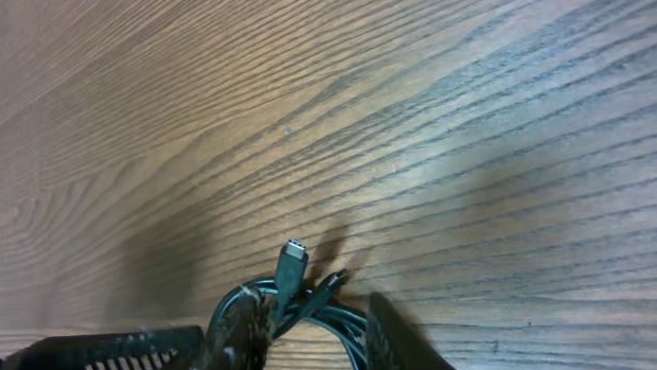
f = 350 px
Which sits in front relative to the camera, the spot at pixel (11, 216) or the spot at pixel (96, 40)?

the spot at pixel (96, 40)

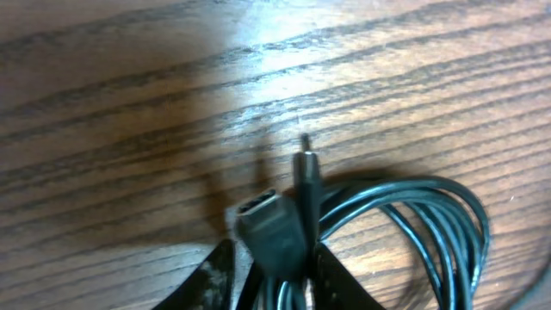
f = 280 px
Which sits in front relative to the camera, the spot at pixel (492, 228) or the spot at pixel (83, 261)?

the spot at pixel (83, 261)

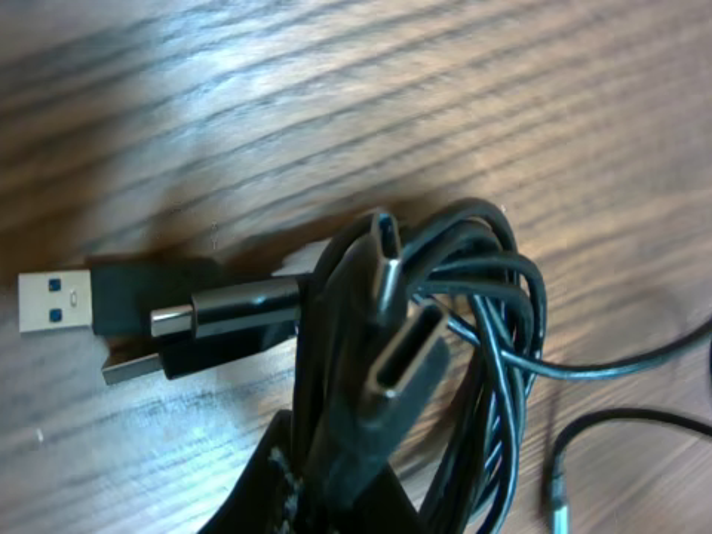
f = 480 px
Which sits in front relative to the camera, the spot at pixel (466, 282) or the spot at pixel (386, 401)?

the spot at pixel (386, 401)

